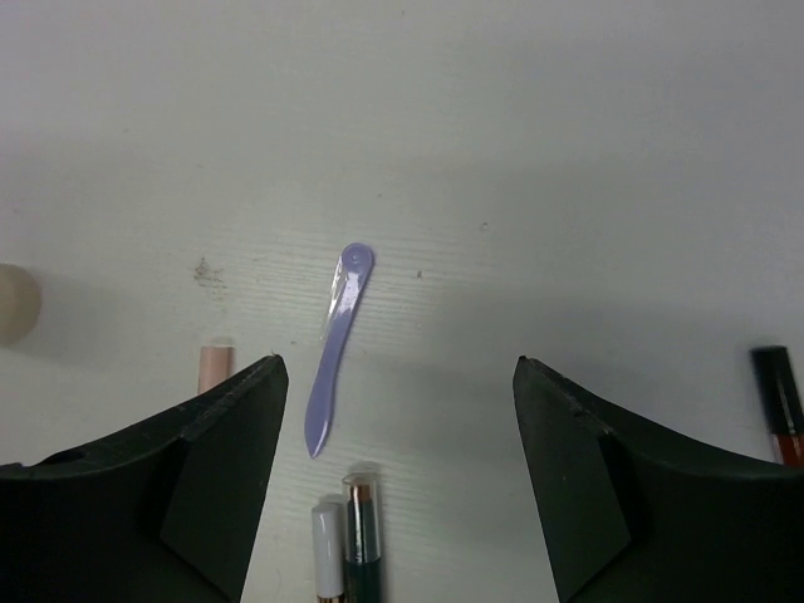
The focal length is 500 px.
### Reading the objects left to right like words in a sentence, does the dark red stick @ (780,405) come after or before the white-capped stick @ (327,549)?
after

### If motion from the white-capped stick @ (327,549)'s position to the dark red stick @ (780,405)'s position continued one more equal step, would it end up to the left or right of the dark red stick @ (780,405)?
right

